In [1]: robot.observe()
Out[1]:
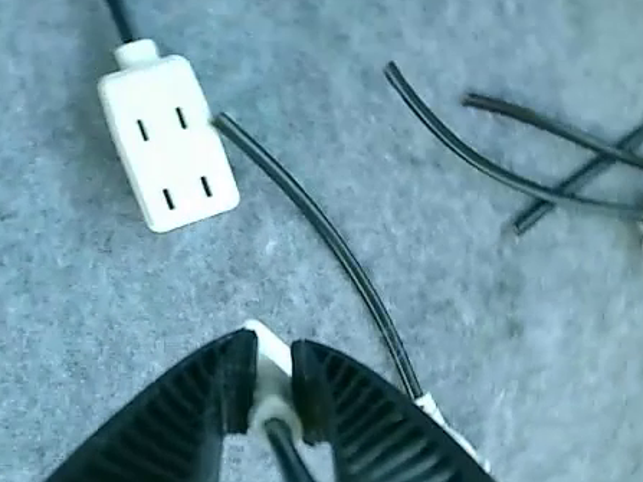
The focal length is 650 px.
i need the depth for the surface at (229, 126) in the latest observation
20.5cm

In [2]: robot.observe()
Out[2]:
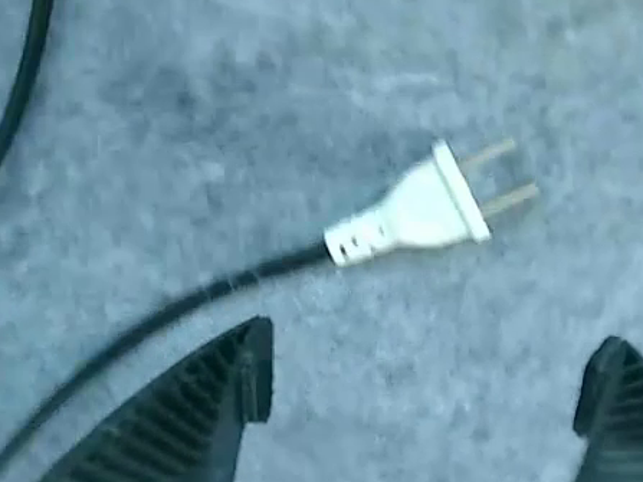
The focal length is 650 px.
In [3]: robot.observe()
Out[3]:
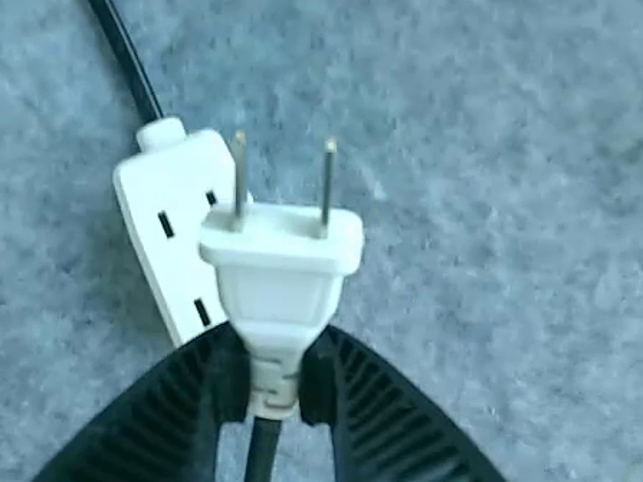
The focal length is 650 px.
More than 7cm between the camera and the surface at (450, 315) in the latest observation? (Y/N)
Y

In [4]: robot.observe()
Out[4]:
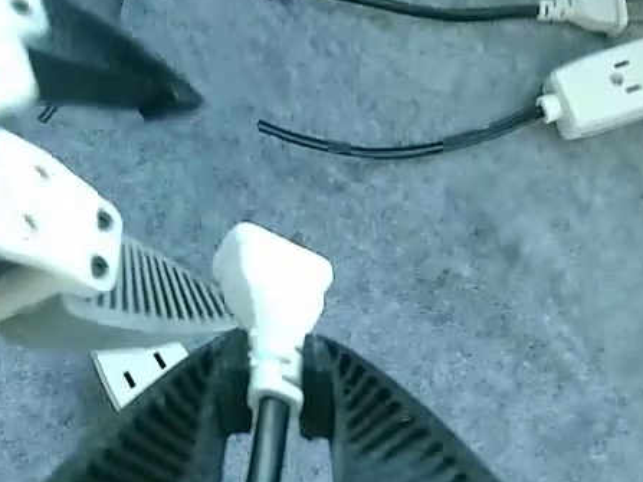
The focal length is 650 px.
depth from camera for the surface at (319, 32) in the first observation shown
21.3cm

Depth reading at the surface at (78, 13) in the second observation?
16.5cm

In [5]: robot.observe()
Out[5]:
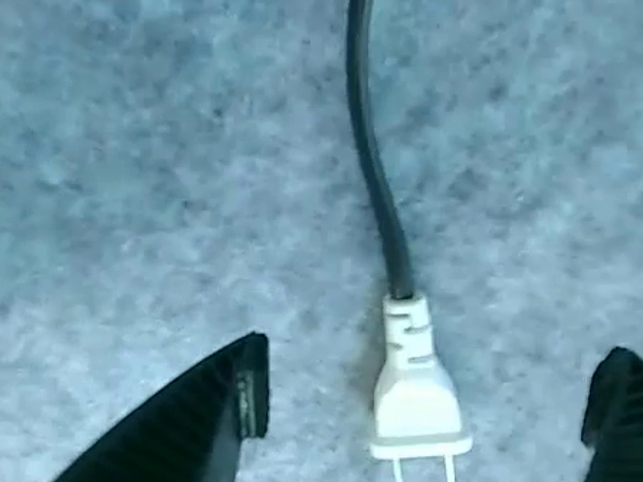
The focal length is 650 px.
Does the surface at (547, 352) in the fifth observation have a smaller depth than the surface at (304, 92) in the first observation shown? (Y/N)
Y

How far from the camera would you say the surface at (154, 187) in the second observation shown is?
17.4cm

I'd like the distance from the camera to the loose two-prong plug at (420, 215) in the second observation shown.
16.1cm

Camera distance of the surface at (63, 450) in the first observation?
22.1cm

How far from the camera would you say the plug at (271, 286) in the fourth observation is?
12.0cm

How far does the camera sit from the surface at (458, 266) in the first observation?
24.3cm

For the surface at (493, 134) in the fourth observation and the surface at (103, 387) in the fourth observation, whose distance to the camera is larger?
the surface at (493, 134) in the fourth observation

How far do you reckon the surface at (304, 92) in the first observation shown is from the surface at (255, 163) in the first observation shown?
2.9cm

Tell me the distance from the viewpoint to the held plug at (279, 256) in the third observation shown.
8.7cm

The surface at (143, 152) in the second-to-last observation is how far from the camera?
26.0cm

